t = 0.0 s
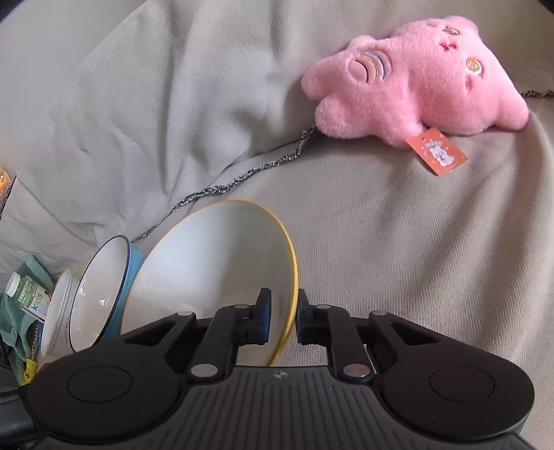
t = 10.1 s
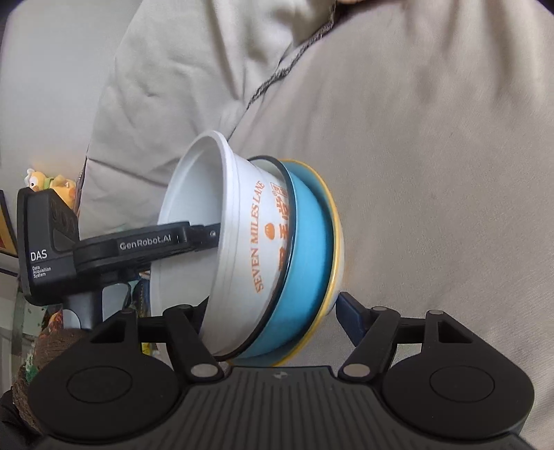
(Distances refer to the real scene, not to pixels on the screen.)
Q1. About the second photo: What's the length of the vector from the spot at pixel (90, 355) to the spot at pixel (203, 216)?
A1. I get 14.2 centimetres.

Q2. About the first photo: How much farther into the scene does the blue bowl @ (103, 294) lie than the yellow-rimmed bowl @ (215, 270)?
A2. Roughly 6.6 centimetres.

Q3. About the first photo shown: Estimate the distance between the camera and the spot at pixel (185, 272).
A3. I'd say 18.5 centimetres.

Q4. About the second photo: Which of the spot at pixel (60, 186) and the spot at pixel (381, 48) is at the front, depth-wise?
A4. The closer one is the spot at pixel (381, 48).

